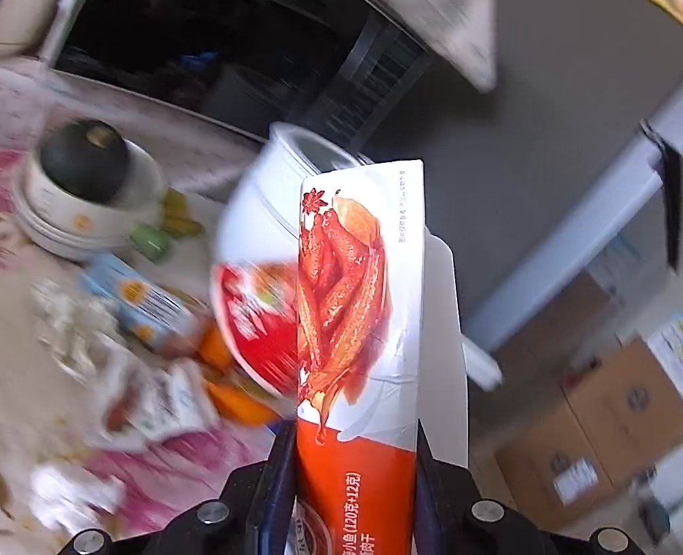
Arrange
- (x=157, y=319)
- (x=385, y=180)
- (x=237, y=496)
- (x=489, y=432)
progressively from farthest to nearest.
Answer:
(x=489, y=432), (x=157, y=319), (x=385, y=180), (x=237, y=496)

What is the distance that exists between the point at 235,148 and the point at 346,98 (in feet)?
0.58

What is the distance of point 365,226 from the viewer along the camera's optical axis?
0.346 ft

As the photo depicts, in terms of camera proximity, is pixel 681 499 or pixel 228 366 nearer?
pixel 228 366

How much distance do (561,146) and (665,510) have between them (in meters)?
2.56

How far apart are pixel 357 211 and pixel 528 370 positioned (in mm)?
953

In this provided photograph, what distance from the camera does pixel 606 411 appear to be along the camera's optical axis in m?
0.96

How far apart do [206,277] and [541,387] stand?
1129mm

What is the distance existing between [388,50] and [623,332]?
1.16m

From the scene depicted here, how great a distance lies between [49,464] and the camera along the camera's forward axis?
18.9cm

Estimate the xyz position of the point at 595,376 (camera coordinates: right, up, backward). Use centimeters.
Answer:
(73.8, -26.8, -102.7)

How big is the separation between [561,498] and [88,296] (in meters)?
1.22

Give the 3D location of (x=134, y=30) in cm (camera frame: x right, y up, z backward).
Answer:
(-22.8, 28.4, -36.6)

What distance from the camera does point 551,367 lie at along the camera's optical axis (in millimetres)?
1046

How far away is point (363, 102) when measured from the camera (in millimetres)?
567

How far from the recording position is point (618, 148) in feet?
1.61

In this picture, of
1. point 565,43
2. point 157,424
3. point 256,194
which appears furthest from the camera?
point 565,43

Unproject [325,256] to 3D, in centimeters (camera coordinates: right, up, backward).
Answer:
(-0.4, 0.6, -10.9)

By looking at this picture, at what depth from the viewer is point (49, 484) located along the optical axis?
0.18 m

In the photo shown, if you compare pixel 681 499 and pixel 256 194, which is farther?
pixel 681 499

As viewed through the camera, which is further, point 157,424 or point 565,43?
point 565,43

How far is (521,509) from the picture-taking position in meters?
1.02

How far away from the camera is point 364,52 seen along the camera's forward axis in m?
0.51
